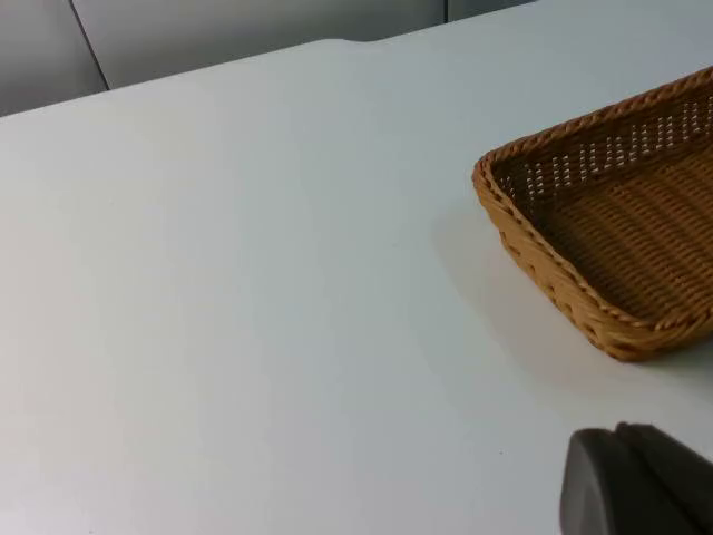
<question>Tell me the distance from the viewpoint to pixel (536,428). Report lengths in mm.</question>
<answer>Roughly 429 millimeters from the viewpoint.</answer>
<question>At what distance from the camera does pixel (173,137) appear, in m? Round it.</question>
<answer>0.68 meters.</answer>
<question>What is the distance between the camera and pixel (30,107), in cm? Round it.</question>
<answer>The depth is 80 centimeters.</answer>
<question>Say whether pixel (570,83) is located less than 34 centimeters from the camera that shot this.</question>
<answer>no</answer>
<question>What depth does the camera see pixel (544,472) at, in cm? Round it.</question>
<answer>41 centimeters.</answer>
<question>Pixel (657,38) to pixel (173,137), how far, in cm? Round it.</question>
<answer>Roughly 50 centimeters in a straight line.</answer>
